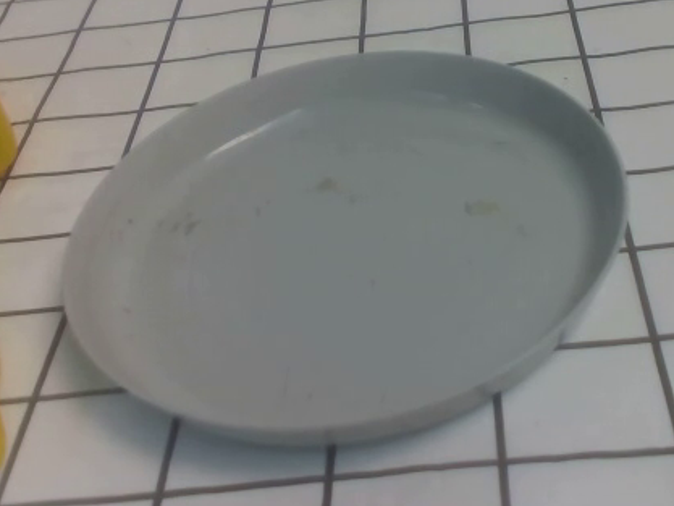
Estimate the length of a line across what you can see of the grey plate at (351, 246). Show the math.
Actual size: about 19.7 cm
Edge pixels: (65, 296), (625, 202)
Size in pixels = sqrt((625 - 65)^2 + (296 - 202)^2) = 568 px
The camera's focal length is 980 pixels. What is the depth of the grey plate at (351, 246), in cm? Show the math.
Depth = focal length * actual size / size in pixels = 980 * 19.7 / 568 = 34.0 cm
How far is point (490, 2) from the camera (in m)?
0.506
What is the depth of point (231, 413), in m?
0.311
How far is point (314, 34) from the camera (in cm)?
50.6
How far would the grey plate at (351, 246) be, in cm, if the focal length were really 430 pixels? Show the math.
Depth = focal length * actual size / size in pixels = 430 * 19.7 / 568 = 14.9 cm
